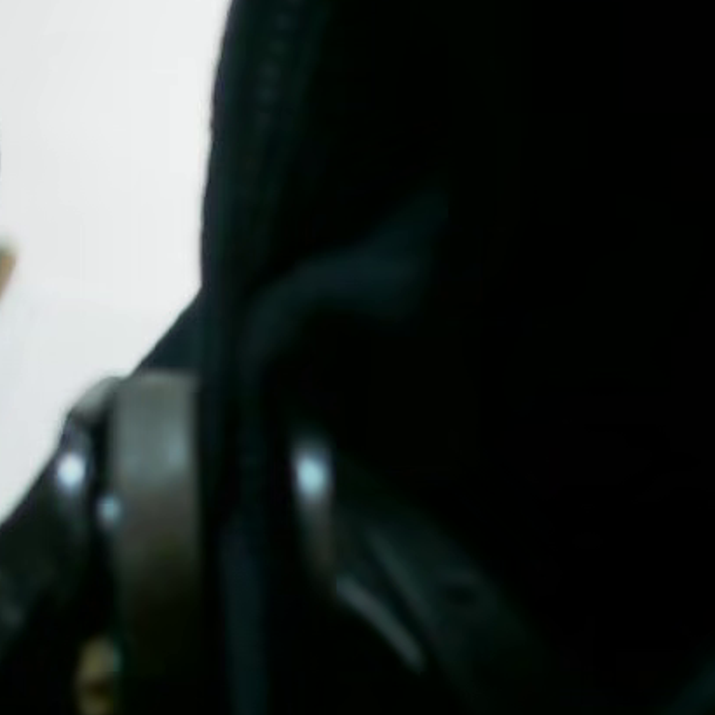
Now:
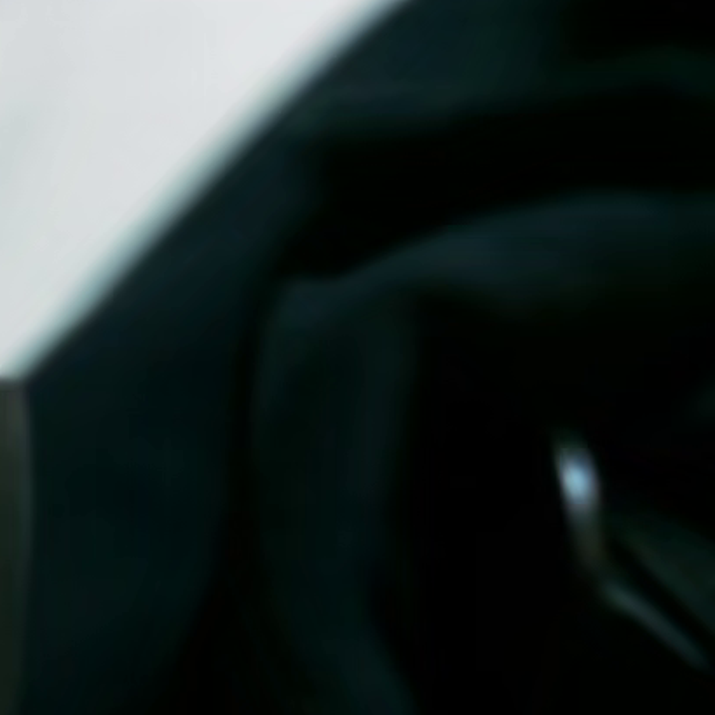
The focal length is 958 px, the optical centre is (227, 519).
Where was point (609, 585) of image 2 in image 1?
on the gripper
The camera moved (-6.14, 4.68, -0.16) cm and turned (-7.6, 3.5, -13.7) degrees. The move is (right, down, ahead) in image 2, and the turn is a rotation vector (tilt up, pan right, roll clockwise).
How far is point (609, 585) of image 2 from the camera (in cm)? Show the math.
Match in image 1: it moves with the camera, so can't triangulate
Depth: about 7.8 cm
